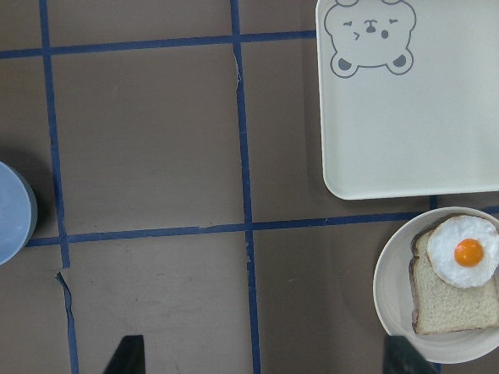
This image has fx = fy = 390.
If the gripper ignored the item closer to the image's top edge, which of the bread at pixel (446,308) or the fried egg at pixel (463,243) would it pick?
The bread
Suppose the image is rotated 180 degrees. Which of the bread at pixel (446,308) or the fried egg at pixel (463,243) would end up nearer the top edge?
The bread
If the gripper was sweeping leftward in the camera view to line up with the bread at pixel (446,308) and stopped now, which describes its error, stopped short or overshot?
Overshot
